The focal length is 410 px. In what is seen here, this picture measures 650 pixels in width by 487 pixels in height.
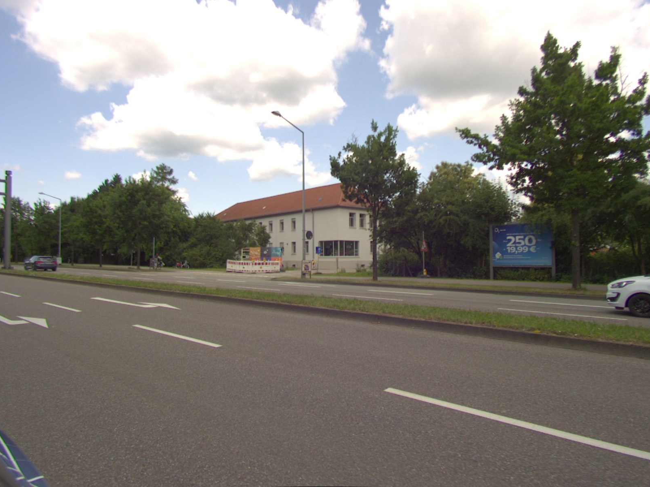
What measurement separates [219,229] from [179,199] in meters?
15.1

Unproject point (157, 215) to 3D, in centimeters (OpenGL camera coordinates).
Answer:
(-1712, 281, -4150)

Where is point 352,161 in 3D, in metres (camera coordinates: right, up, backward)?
(1.56, 4.42, -22.52)

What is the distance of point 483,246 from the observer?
26798 mm

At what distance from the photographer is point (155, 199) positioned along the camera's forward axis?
42.5 metres

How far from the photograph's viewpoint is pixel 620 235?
22.1m

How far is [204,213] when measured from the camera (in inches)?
2111

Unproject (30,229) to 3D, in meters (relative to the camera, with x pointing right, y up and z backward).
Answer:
(-44.82, 2.02, -61.49)

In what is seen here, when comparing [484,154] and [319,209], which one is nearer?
[484,154]

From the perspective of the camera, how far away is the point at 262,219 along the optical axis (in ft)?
220

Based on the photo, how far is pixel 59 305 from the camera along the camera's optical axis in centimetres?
1128

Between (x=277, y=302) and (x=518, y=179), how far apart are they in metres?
13.1

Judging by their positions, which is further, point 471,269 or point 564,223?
point 471,269

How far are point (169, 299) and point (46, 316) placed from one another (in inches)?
136

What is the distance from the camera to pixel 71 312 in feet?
32.4

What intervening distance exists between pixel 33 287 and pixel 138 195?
25093mm

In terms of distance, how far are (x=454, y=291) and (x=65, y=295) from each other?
1543cm

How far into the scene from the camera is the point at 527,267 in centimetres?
2533

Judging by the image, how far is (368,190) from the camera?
2266cm

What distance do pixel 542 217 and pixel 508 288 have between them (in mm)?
9039

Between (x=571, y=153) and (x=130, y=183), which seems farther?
(x=130, y=183)

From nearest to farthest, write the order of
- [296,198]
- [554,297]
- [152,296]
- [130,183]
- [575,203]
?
[152,296]
[554,297]
[575,203]
[130,183]
[296,198]

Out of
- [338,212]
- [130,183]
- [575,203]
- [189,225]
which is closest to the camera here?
[575,203]
